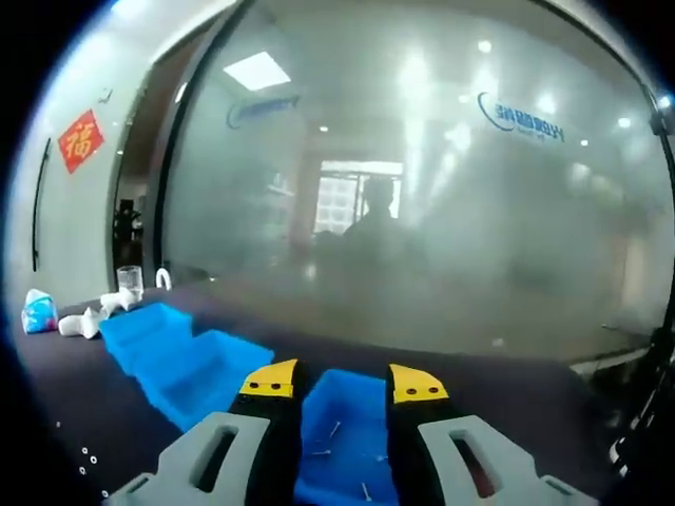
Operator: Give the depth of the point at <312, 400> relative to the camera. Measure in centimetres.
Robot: approximately 19.3 cm
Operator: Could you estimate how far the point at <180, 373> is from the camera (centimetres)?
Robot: approximately 20.2 cm
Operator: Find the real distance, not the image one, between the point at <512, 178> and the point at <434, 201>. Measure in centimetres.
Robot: approximately 17.8 cm
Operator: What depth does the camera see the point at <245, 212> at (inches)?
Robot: approximately 19.1 in
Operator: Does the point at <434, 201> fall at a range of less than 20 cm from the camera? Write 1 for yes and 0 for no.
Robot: 0
